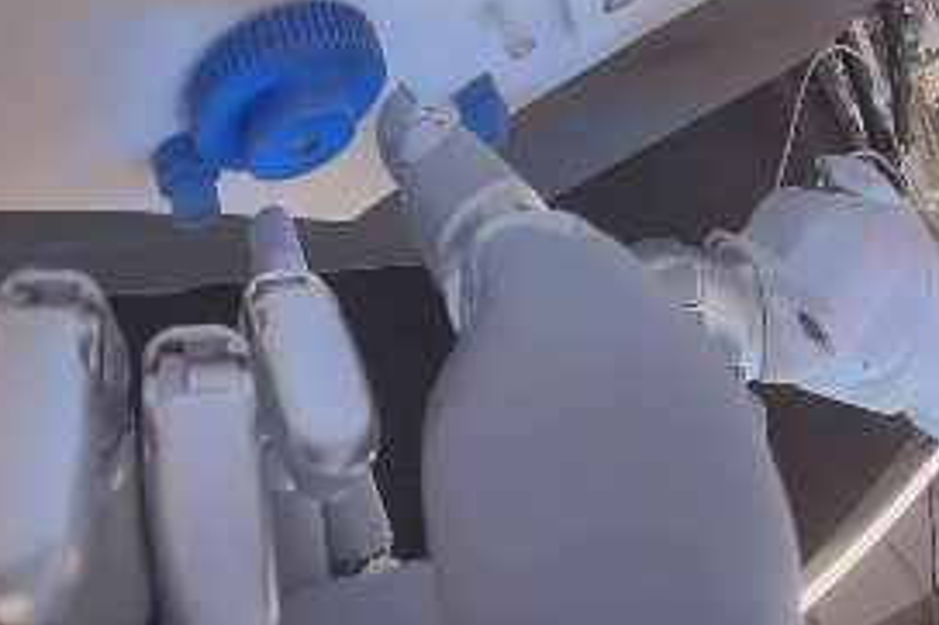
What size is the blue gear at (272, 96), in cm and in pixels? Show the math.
True size ~ 5.7 cm
Opposite edges: (190, 130), (382, 53)
Size in pixels = sqrt((382 - 190)**2 + (130 - 53)**2) = 207 px
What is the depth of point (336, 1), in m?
0.114
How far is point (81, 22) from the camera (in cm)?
7.9
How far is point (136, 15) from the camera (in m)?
0.085
